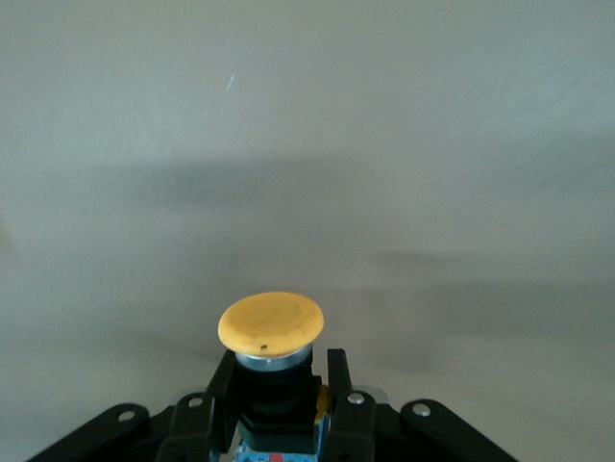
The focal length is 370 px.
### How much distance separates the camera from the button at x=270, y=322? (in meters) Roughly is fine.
About 0.14 meters

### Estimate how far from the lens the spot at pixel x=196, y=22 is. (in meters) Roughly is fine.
About 0.22 meters

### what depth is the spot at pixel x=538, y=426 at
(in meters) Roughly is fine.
About 0.24 meters

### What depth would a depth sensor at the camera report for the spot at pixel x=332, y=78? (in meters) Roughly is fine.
About 0.21 meters

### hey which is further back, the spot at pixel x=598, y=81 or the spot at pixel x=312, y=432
The spot at pixel x=598, y=81

